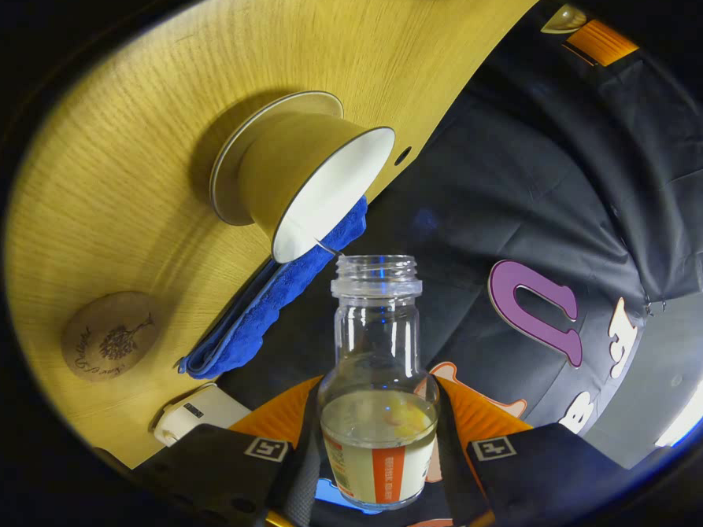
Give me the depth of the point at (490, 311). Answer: approx. 19.9 in
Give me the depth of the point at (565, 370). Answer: approx. 15.2 in
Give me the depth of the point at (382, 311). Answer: approx. 3.8 in
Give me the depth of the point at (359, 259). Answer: approx. 4.0 in
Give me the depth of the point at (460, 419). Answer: approx. 2.9 in
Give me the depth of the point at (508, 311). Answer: approx. 19.5 in
